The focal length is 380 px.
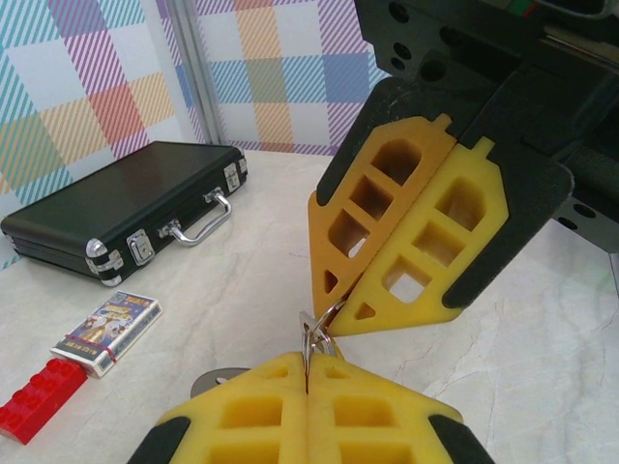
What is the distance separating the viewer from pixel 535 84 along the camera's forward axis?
81 mm

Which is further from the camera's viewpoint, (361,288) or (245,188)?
(245,188)

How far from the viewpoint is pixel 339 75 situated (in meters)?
0.705

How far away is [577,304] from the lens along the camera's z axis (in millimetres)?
343

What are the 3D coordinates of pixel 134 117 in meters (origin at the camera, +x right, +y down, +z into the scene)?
(-0.322, -0.221, 0.720)

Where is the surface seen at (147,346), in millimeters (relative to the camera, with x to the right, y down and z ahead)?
(-152, 110, 368)

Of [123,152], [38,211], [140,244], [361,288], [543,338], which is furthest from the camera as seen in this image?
[123,152]

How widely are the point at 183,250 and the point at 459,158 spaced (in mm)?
458

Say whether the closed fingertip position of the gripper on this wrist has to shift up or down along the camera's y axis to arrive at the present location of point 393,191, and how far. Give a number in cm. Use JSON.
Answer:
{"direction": "up", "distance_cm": 4.6}

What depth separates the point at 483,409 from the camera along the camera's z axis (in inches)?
10.81

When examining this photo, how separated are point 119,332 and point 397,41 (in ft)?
1.178

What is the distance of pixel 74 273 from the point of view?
0.488m

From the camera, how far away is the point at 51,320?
41.8 centimetres

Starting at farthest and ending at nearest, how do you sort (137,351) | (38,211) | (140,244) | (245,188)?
(245,188) → (38,211) → (140,244) → (137,351)

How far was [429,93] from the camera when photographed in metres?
0.091

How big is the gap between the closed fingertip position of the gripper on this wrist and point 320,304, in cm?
2.2

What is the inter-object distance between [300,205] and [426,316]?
1.561 ft

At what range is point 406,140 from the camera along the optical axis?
0.307 ft

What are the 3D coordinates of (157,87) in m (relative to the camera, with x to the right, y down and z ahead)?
(-0.294, -0.292, 0.757)

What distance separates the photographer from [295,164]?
694mm

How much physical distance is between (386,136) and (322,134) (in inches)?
28.09

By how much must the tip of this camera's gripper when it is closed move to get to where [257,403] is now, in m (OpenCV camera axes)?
(-0.010, -0.003, -0.020)

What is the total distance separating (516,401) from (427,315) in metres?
0.245

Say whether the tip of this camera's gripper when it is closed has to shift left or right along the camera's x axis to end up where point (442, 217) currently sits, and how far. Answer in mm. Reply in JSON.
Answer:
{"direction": "right", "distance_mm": 32}

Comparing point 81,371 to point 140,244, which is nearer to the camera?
point 81,371

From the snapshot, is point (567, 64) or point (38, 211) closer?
point (567, 64)

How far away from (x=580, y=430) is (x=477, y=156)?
270mm
